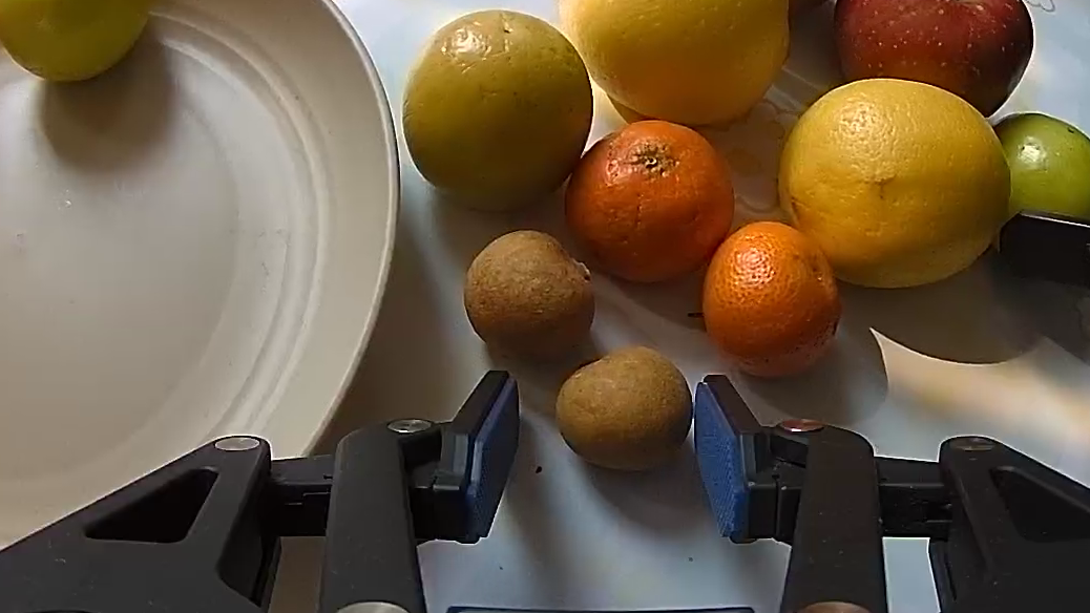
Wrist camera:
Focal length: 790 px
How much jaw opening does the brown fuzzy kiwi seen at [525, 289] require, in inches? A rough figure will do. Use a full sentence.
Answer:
A gripper closing on the brown fuzzy kiwi seen at [525, 289] needs an opening of about 1in.
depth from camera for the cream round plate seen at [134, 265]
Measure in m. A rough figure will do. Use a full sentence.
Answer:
From where the picture was taken, the cream round plate seen at [134, 265] is about 0.16m away.
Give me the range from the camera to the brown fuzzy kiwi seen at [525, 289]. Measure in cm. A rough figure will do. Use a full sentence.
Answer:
The brown fuzzy kiwi seen at [525, 289] sits 16cm from the camera.
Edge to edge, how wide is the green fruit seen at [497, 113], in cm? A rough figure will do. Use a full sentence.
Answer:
The real width of the green fruit seen at [497, 113] is roughly 4cm.
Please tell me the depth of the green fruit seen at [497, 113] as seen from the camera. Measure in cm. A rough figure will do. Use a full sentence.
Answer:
The camera is separated from the green fruit seen at [497, 113] by 17cm.
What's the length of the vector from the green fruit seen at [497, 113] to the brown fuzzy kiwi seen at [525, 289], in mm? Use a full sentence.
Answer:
The estimated distance from the brown fuzzy kiwi seen at [525, 289] to the green fruit seen at [497, 113] is 39mm.
